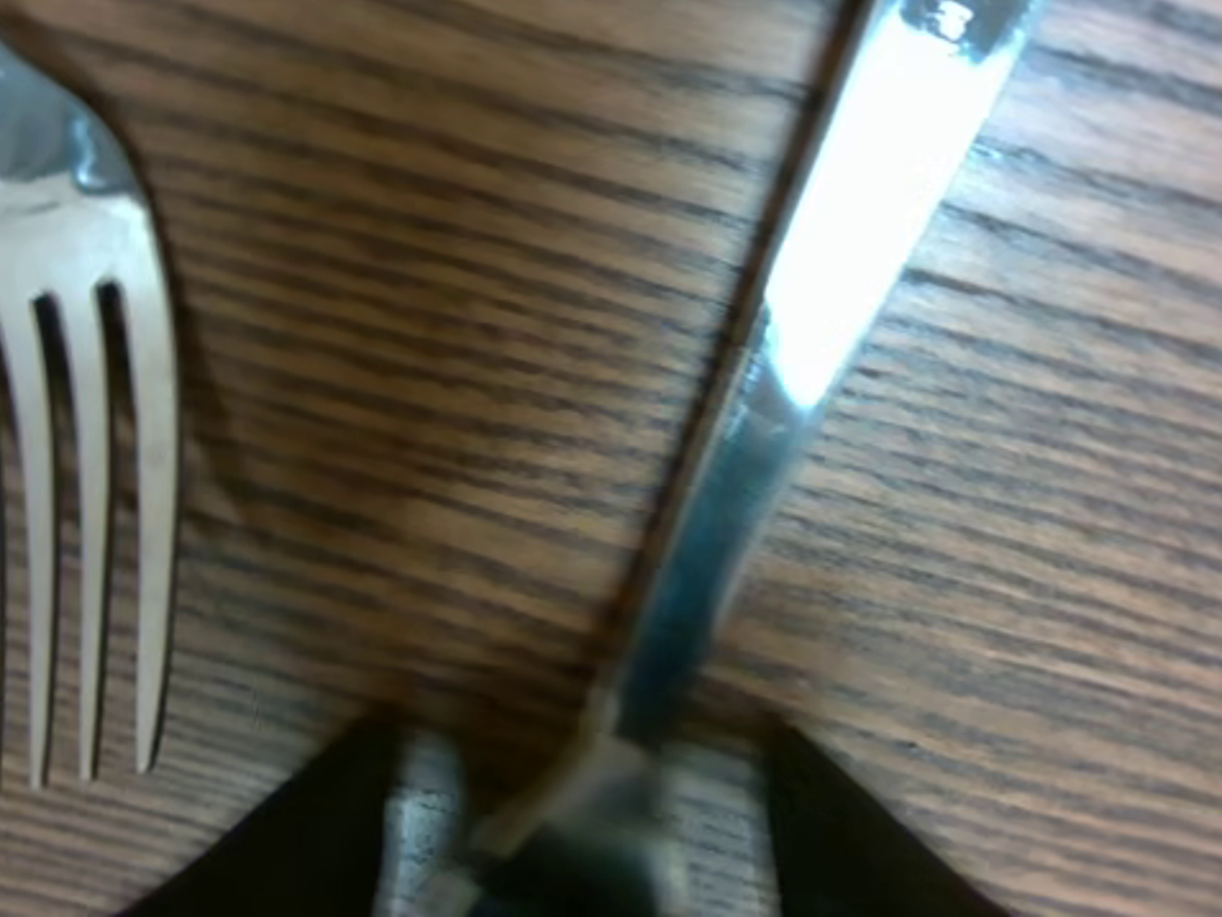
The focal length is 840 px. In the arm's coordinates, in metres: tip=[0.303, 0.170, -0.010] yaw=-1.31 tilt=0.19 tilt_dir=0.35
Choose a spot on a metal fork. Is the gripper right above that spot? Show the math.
Metal fork: pixel (11, 190)
Where the gripper would land: (573, 753)
Error right in the picture ~ -0.054 m
Error up in the picture ~ 0.060 m
Picture right, in the arm's axes = (cos(yaw), sin(yaw)) = (cos(-1.31), sin(-1.31)) = (0.258, -0.966)
Picture up, in the arm's axes = (-sin(yaw), cos(yaw)) = (0.966, 0.258)
Move = error right * picture right + error up * picture up = -0.054 * (0.258, -0.966) + 0.060 * (0.966, 0.258) = (0.044, 0.068) m
New position = tip + move = (0.303, 0.170) + (0.044, 0.068) = (0.347, 0.238) m
Distance to move = sqrt(0.044**2 + 0.068**2) = 0.081 m
Lined up (within 0.02 m)? 0.081 >= 0.02, so no
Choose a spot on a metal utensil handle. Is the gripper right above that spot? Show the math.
Metal utensil handle: pixel (933, 47)
Where the gripper would land: (573, 753)
Error right in the picture ~ 0.032 m
Error up in the picture ~ 0.074 m
Picture right, in the arm's axes = (cos(yaw), sin(yaw)) = (cos(-1.31), sin(-1.31)) = (0.258, -0.966)
Picture up, in the arm's axes = (-sin(yaw), cos(yaw)) = (0.966, 0.258)
Move = error right * picture right + error up * picture up = 0.032 * (0.258, -0.966) + 0.074 * (0.966, 0.258) = (0.080, -0.012) m
New position = tip + move = (0.303, 0.170) + (0.080, -0.012) = (0.383, 0.158) m
Distance to move = sqrt(0.080**2 + (-0.012)**2) = 0.081 m
Lined up (within 0.02 m)? 0.081 >= 0.02, so no
